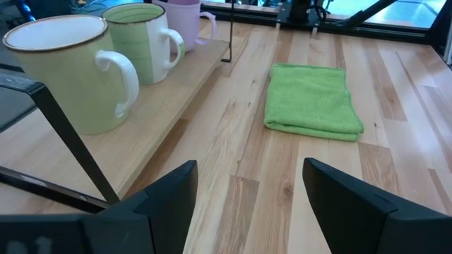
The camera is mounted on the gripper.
To point straight at the pink mug, the robot's hand shifts in its camera picture up.
The lateral correction needed for the shelf board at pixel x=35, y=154 is to the left.
Along where the gripper points, the separation between its tips and the pink mug is 13.5 in.
The shelf board lies ahead of the gripper tips, along the gripper axis, by 5.8 in.
